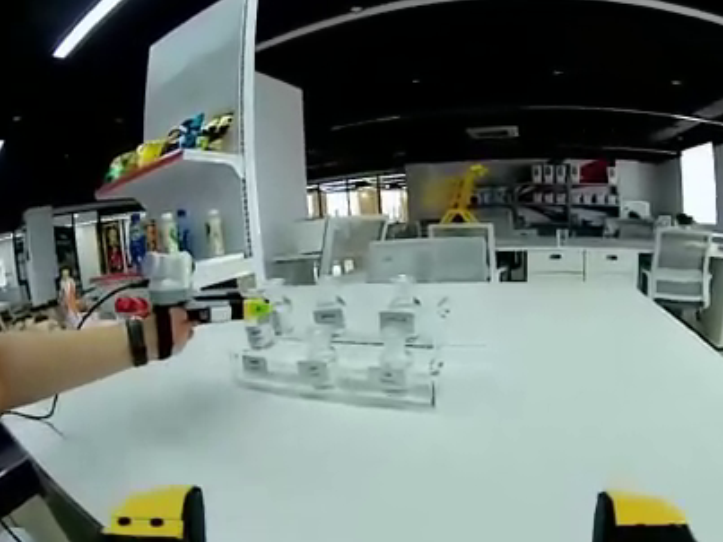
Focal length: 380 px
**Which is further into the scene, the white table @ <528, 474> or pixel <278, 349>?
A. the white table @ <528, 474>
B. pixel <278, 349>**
B

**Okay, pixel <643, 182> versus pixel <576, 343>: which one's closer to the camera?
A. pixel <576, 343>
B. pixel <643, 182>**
A

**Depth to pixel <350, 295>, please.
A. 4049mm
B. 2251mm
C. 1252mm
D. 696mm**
C

